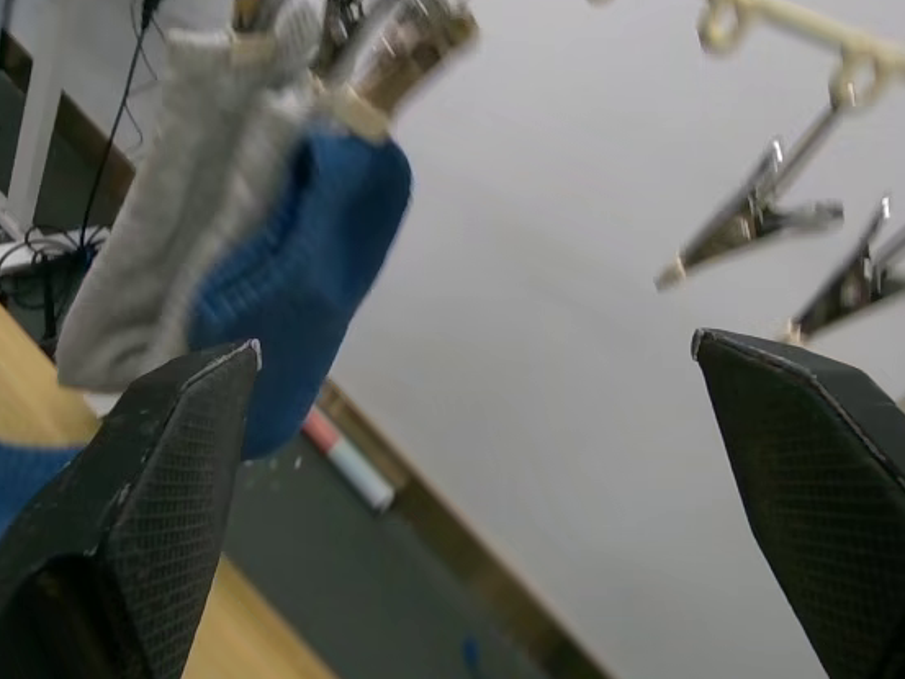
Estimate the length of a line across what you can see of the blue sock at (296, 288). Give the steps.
Real span: about 5.0 cm
Edge pixels: (230, 255), (352, 317)
Apparent span = sqrt((352 - 230)^2 + (317 - 255)^2) = 137 px
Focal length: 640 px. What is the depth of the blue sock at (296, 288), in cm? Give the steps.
Depth = focal length * real span / apparent span = 640 * 5.0 / 137 = 23.4 cm
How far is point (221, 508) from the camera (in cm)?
8.7
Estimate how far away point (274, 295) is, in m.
0.220
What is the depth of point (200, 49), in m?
0.229
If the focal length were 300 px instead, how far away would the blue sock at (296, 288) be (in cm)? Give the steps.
Depth = focal length * real span / apparent span = 300 * 5.0 / 137 = 10.9 cm
